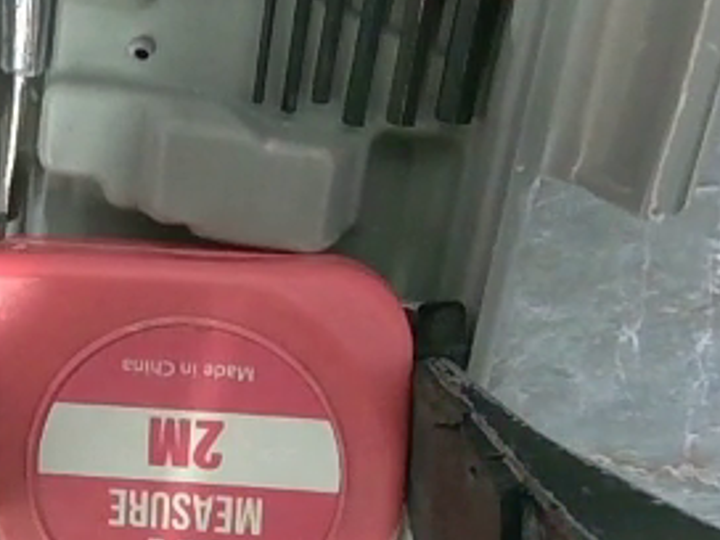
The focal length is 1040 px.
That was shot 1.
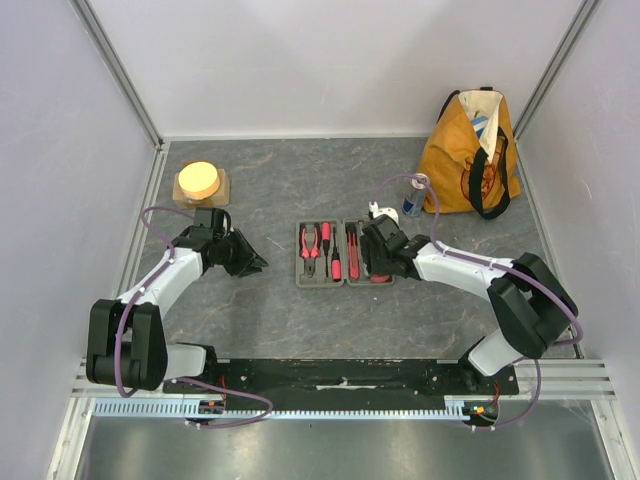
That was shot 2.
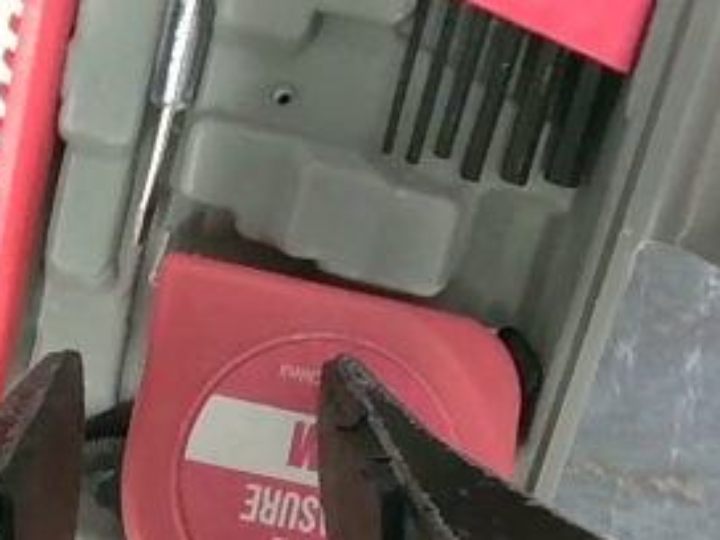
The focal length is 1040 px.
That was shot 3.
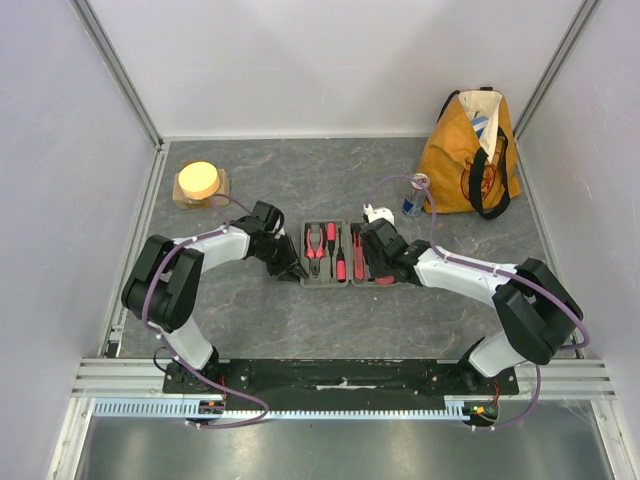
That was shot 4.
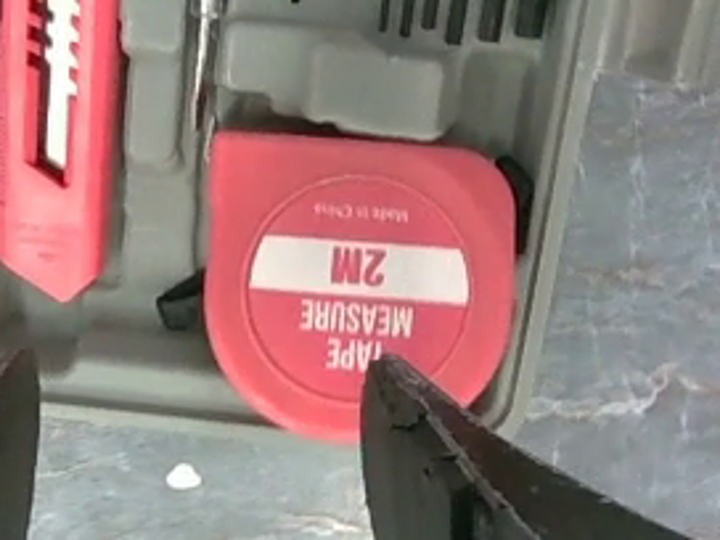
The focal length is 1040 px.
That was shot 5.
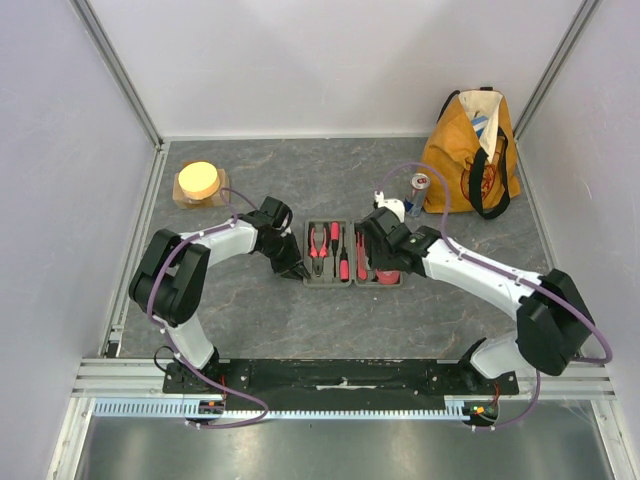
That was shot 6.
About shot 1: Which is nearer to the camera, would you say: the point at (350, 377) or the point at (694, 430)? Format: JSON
{"value": "point at (350, 377)"}
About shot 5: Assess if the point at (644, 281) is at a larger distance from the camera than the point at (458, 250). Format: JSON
{"value": true}
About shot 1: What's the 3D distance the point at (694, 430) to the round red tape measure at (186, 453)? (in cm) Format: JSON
{"value_cm": 9.4}
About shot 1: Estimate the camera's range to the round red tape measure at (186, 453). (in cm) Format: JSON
{"value_cm": 13.4}
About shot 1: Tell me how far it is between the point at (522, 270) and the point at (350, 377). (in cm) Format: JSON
{"value_cm": 4.8}
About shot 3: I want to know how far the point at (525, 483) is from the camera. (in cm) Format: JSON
{"value_cm": 17.9}
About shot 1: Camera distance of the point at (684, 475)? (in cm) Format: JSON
{"value_cm": 18.7}
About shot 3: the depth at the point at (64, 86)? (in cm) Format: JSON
{"value_cm": 15.1}
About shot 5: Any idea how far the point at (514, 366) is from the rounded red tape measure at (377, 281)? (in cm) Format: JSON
{"value_cm": 3.7}
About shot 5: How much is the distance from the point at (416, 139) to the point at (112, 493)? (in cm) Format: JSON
{"value_cm": 11.2}
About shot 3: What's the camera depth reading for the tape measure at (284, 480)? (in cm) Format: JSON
{"value_cm": 15.3}
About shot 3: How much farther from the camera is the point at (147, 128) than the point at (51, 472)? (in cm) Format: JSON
{"value_cm": 4.4}
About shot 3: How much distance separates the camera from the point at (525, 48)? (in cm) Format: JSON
{"value_cm": 16.0}
